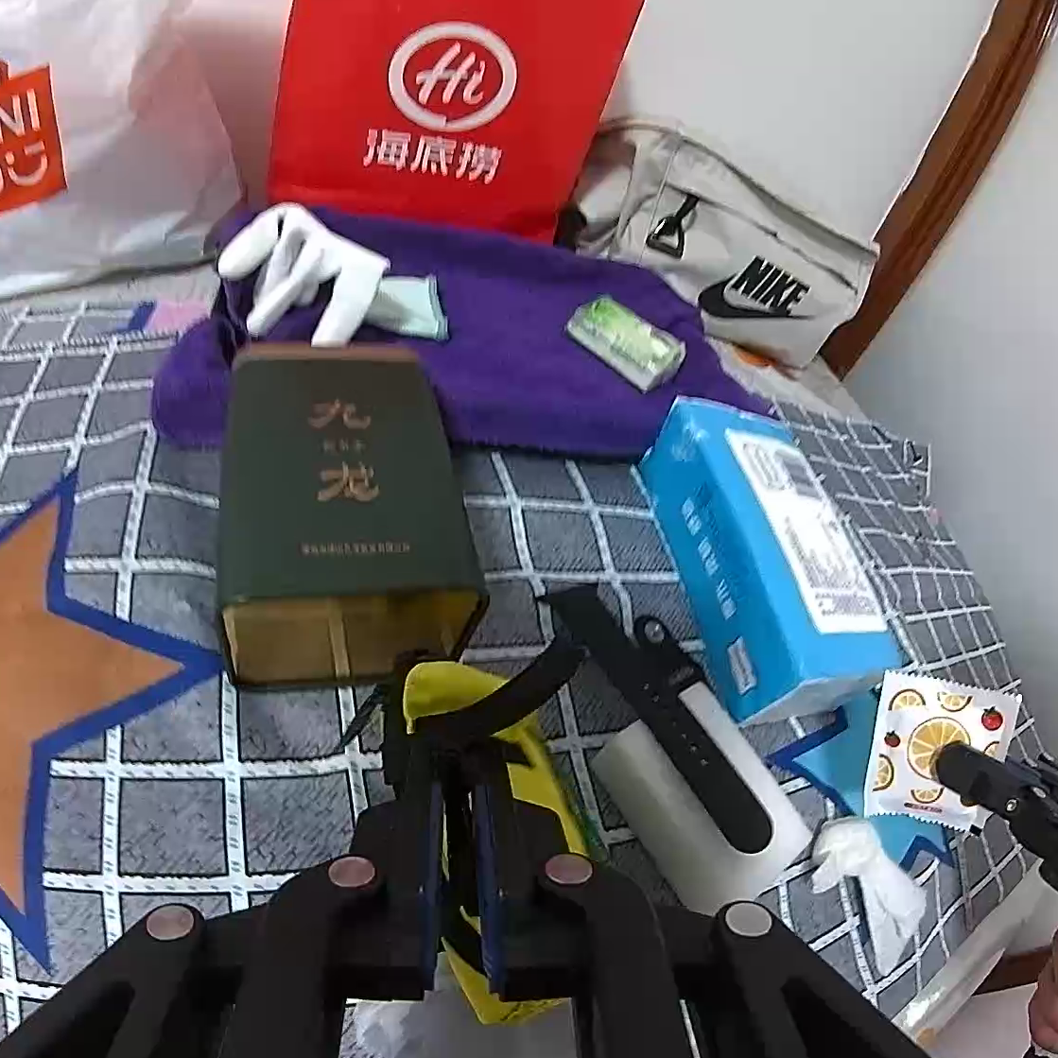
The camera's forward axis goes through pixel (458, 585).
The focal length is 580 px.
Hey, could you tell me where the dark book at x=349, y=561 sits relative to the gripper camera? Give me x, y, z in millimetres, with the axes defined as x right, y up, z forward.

(-29, 13, 158)

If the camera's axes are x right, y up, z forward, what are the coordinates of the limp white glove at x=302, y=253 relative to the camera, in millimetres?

(-80, 188, 258)

